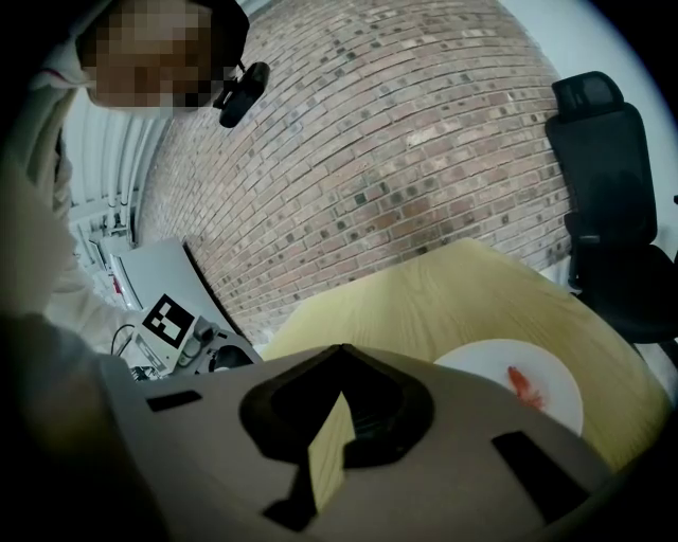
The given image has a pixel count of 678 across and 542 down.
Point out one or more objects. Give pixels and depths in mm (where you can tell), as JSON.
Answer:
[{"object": "black office chair", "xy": [609, 181]}, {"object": "brick wall", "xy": [403, 127], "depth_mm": 462}]

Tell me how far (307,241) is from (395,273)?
46.0 centimetres

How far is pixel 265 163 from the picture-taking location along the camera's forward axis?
63.4 centimetres

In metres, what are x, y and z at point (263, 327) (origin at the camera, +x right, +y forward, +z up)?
(-0.611, 1.098, -0.481)

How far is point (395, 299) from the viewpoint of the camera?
12.67 inches

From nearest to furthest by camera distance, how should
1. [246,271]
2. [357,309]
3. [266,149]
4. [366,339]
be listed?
1. [366,339]
2. [357,309]
3. [266,149]
4. [246,271]

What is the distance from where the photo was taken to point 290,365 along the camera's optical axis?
0.077 meters

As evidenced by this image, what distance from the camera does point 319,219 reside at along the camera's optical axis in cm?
68.2

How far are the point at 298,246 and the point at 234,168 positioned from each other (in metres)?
0.557

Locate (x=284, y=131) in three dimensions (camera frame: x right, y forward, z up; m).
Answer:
(-0.259, 0.559, 0.590)

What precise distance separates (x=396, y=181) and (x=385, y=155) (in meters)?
0.111

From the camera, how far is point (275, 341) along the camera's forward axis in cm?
39.5

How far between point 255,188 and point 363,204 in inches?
21.43

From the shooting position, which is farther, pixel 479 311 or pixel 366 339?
pixel 366 339

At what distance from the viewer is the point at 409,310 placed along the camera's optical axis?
0.870ft

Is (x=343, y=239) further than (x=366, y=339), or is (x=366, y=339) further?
(x=343, y=239)

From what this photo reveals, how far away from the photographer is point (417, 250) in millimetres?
626

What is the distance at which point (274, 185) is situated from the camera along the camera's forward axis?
66.8cm
